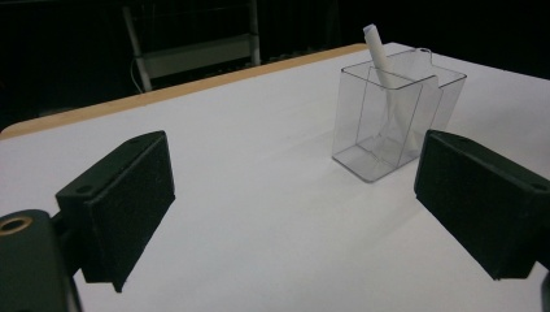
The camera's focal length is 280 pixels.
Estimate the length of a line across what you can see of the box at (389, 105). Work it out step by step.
Actual size ≈ 16.4 cm
Edge pixels: (355, 175), (418, 49)
Apparent size = √((418 − 355)² + (175 − 49)²) = 141 px
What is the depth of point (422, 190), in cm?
9.7
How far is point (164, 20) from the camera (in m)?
1.765
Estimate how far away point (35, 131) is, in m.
0.426
